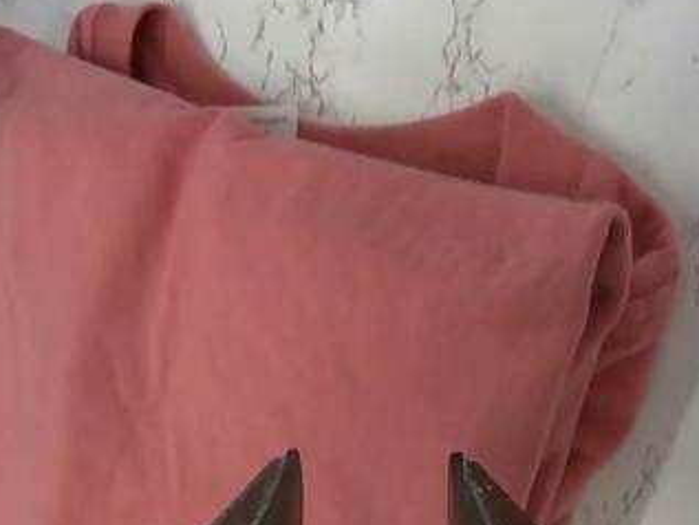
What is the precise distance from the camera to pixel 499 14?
0.230 meters

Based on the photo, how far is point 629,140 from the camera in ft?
0.663

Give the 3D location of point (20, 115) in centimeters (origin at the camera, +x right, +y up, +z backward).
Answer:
(-10.3, 4.5, -28.0)

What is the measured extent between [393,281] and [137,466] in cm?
10.2

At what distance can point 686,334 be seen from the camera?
186 mm

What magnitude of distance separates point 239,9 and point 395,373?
0.156 meters

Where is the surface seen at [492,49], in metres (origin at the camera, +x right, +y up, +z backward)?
(0.037, 0.055, -0.230)

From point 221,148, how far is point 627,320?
0.382 ft

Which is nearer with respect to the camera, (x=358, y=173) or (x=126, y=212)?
(x=358, y=173)

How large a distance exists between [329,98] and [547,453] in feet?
0.438

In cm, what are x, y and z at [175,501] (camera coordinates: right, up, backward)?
(-4.7, -6.5, -23.0)

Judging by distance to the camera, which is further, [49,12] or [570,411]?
[49,12]

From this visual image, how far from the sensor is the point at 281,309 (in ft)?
0.687

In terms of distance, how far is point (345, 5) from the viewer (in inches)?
10.39

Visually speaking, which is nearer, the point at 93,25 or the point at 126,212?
the point at 126,212

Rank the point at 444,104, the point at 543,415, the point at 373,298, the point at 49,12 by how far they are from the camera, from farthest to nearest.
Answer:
the point at 49,12
the point at 444,104
the point at 373,298
the point at 543,415

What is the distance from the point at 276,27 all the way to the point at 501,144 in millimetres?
103

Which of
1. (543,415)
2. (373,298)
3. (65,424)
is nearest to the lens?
(543,415)

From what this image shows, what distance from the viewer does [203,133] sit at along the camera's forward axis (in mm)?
243

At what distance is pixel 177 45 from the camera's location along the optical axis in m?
0.299

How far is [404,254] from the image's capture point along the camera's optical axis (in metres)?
0.188

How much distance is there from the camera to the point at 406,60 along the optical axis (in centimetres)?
24.7

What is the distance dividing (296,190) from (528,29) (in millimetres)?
72
